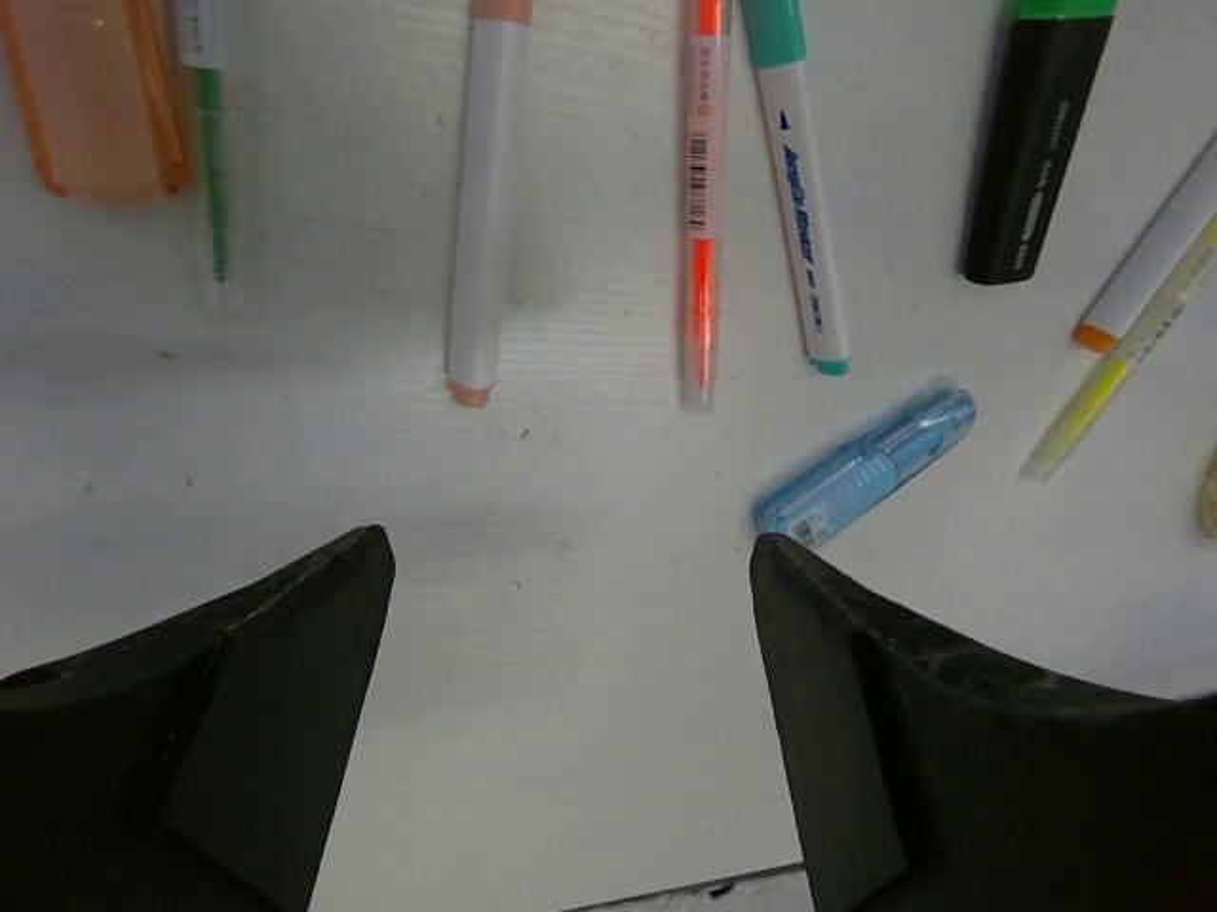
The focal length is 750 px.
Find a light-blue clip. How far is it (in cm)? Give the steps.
Pixel: (866, 466)
Opposite edges: (848, 440), (886, 497)
Size in pixels = sqrt((886 - 848)^2 + (497 - 440)^2) = 69 px
Physical size: about 2.4 cm
Distance from the camera = focal length * physical size / size in pixels = 750 * 2.4 / 69 = 26.1 cm
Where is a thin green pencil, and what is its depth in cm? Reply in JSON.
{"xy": [212, 171], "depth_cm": 16.4}
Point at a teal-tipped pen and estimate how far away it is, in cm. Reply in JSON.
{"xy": [797, 190], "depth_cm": 20.4}
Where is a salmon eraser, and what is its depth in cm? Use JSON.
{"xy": [96, 97], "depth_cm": 14.5}
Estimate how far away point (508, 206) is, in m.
0.19
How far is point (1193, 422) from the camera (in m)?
0.31
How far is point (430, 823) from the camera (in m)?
0.29
